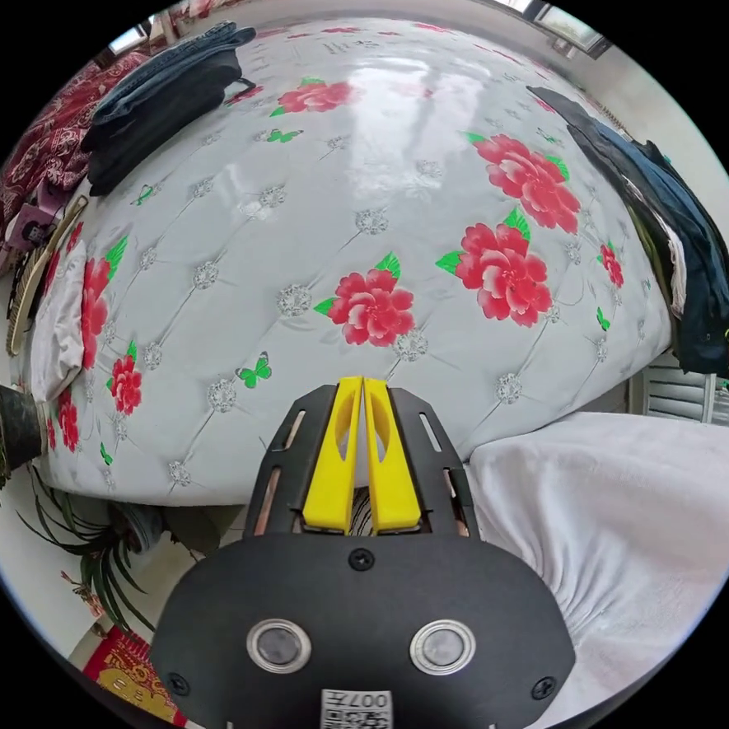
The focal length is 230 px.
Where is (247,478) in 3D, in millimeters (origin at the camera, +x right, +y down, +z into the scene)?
(-129, 123, 216)

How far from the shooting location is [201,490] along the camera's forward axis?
0.213 metres

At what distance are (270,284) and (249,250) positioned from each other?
54 mm

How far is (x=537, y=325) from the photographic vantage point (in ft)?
0.768

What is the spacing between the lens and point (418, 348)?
0.746ft

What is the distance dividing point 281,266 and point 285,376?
0.383ft

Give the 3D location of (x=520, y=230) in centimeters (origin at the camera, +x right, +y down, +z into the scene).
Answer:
(20.4, -18.2, 23.8)

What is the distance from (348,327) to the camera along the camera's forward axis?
0.228 m

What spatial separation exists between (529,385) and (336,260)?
0.843ft

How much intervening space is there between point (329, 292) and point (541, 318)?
0.254m

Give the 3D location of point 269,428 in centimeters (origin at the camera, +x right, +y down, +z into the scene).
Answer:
(-9.7, 6.4, 22.0)

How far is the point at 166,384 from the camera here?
8.63 inches

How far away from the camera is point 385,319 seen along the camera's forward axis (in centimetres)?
22.9

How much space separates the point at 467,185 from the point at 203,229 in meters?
0.344

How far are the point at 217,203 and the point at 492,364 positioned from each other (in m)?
0.393

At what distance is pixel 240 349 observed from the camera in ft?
0.735

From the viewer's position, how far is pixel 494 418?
22.6 cm

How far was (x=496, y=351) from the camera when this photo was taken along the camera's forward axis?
0.755ft
